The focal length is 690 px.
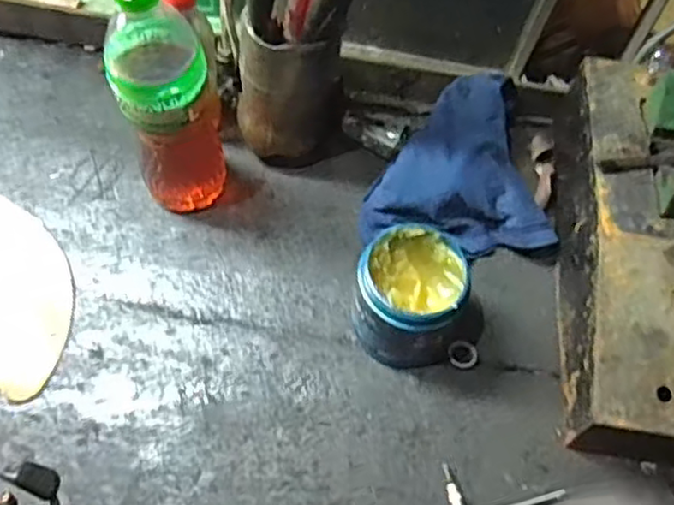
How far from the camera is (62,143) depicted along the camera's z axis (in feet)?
2.37

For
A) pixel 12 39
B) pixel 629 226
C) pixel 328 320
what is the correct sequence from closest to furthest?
pixel 629 226 < pixel 328 320 < pixel 12 39

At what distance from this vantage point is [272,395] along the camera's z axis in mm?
616

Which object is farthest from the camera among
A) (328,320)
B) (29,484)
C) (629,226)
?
(328,320)

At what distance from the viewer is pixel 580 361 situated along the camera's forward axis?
601 millimetres

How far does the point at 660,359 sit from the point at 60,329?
1.661ft

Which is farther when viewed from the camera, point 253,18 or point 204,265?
point 204,265

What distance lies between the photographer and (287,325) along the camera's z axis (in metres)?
0.65

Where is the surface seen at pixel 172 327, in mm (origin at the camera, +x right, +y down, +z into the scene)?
(-150, 65, 637)

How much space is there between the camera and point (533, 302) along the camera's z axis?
2.198 feet

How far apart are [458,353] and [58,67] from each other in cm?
54.2

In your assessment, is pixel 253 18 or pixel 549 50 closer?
pixel 253 18

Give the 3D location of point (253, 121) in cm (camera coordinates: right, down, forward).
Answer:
(-8.2, -13.0, 66.2)

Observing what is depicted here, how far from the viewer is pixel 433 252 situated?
600 millimetres

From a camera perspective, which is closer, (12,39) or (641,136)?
(641,136)

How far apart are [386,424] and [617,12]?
598 millimetres

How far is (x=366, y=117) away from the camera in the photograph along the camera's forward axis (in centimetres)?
73.8

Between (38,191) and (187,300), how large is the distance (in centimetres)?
20.1

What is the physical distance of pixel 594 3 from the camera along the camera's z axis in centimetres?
86.2

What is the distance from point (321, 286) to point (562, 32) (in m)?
0.47

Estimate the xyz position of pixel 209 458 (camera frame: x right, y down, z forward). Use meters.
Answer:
(-0.105, 0.166, 0.591)

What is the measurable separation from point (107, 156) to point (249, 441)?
1.082 ft

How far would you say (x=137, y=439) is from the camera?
59.5 cm
